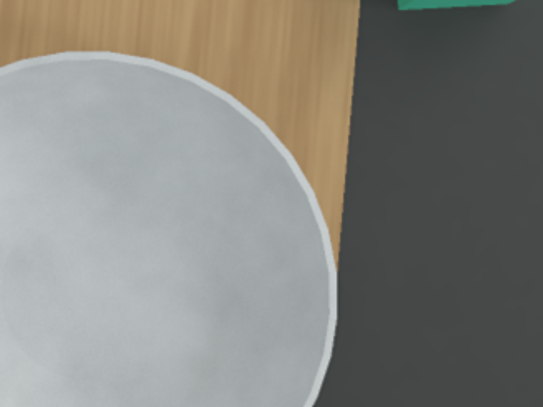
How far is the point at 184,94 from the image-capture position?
0.485 metres

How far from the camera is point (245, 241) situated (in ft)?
1.688

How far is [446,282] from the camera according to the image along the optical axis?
542 mm

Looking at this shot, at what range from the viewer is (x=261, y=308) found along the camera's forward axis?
51.2 cm

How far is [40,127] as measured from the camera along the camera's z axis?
19.63 inches

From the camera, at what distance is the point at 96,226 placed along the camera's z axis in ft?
1.694

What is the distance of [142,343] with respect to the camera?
520 millimetres
